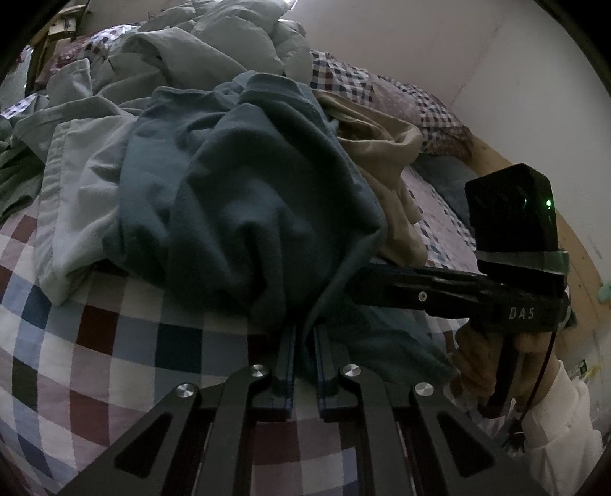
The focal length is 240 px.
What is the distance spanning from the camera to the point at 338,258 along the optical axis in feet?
0.432

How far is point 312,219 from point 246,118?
7.3 cm

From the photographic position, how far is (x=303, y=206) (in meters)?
0.126

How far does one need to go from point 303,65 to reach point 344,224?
1.630ft

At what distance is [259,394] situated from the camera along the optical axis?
0.074 metres

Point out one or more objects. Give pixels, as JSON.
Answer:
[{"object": "checked bedsheet", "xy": [96, 336]}]

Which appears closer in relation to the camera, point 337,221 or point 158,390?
point 158,390

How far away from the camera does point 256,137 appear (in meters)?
0.113

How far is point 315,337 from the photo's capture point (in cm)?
10.9

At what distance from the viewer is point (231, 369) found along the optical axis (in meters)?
0.115

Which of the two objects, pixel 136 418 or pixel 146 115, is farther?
pixel 146 115

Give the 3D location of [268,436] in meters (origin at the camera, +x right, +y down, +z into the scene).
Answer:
(-0.018, 0.095, 0.103)

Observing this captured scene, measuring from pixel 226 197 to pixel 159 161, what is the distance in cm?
6.6

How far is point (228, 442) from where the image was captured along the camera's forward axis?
47mm

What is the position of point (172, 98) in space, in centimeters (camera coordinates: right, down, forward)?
(-12.2, -15.6, 15.6)

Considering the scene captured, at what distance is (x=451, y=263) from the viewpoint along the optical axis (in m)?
0.421

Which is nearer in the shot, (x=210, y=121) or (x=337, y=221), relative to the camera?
(x=337, y=221)

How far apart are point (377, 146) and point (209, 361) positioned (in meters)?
0.220
